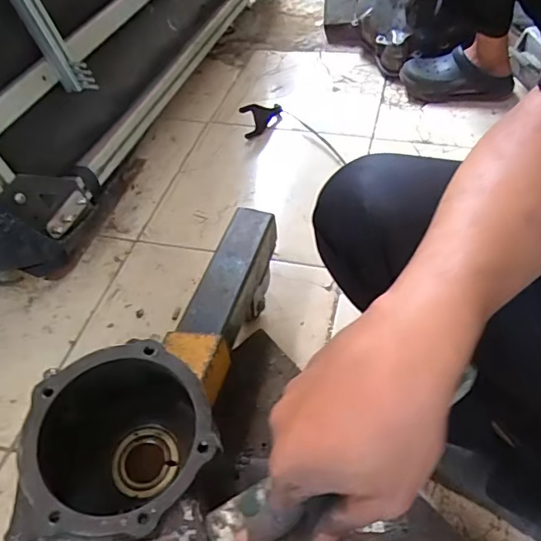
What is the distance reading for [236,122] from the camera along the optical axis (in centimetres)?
113.0

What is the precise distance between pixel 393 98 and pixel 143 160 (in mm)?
595

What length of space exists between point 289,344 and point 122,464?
1.117 ft

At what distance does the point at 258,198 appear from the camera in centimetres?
95.4

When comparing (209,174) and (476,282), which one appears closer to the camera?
(476,282)

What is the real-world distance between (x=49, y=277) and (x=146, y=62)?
1.702 ft

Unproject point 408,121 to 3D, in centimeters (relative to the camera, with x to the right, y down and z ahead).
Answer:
(30.9, -33.4, 106.0)

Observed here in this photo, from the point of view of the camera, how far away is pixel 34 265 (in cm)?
84.8

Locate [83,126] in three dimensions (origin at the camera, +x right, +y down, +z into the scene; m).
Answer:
(-0.348, -0.271, 0.928)

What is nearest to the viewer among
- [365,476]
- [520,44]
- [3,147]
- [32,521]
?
[365,476]

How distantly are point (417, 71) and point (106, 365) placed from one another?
96.1cm

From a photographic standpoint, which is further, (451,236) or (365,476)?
(451,236)

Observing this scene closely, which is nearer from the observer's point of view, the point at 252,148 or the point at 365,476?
the point at 365,476

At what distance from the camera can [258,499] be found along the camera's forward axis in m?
0.32

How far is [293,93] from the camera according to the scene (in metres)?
1.20

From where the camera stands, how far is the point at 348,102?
3.765ft

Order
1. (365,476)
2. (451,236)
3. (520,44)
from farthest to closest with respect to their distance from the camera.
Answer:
1. (520,44)
2. (451,236)
3. (365,476)

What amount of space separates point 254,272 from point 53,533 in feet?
1.32

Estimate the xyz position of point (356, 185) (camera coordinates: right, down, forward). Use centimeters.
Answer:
(7.9, -7.7, 43.6)

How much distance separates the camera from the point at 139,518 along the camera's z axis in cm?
35.6

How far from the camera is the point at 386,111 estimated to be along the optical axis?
1.10 meters

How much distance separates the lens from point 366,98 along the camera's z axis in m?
1.15

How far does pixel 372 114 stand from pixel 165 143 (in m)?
0.47
